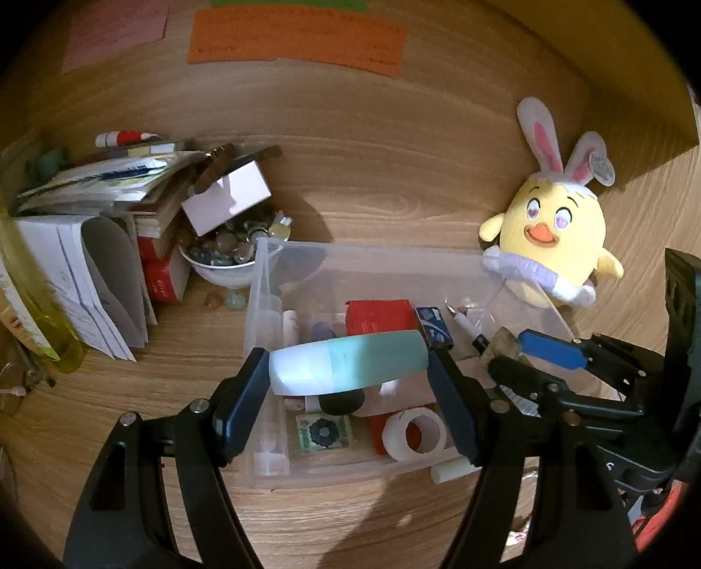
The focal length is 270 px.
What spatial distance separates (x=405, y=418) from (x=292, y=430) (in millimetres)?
74

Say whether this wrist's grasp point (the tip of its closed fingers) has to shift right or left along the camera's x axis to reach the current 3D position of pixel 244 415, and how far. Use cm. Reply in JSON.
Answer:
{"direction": "left", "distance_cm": 3.5}

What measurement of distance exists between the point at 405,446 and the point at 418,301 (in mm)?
150

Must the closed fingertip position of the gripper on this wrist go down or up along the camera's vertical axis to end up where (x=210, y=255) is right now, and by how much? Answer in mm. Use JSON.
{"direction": "up", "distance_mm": 57}

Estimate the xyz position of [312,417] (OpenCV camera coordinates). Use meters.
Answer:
(-0.024, 0.086, 0.156)

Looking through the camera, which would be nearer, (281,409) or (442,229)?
(281,409)

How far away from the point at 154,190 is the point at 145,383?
0.148 m

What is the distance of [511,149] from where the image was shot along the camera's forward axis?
0.285 meters

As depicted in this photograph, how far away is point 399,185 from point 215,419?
299 mm

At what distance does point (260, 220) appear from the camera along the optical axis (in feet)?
0.774

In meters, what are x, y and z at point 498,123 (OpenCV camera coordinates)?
(0.186, -0.201, 0.258)

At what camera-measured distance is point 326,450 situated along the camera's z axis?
0.479ft

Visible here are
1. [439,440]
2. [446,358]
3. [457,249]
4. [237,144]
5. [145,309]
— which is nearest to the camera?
[446,358]

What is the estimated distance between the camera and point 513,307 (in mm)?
253

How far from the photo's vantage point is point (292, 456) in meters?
0.148

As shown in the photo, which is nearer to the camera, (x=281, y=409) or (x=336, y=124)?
(x=281, y=409)

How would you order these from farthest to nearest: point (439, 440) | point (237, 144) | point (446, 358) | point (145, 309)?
1. point (237, 144)
2. point (145, 309)
3. point (439, 440)
4. point (446, 358)

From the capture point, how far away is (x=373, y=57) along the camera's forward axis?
0.633 ft

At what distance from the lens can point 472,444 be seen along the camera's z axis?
0.064 metres

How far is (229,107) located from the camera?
19.7cm

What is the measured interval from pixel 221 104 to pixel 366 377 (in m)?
0.261

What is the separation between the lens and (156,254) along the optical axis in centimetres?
17.1

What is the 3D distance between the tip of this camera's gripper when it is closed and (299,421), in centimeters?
6.7

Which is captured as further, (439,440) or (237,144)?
(237,144)

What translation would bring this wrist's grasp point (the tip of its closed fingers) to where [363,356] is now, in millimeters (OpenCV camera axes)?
(6, -4, -20)

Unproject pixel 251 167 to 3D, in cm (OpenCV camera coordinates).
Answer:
(-7.8, -9.1, 18.8)

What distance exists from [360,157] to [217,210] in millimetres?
160
